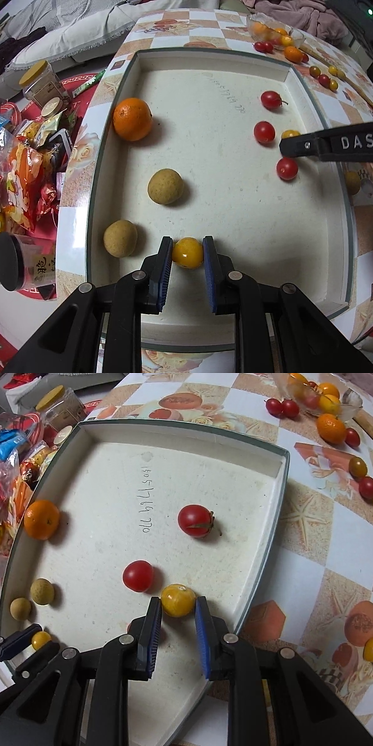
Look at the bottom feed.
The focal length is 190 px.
Give your best guess for how wide the yellow fruit located at 178,600 is. (Unit: inches) Leave out the unit.
=> 0.8
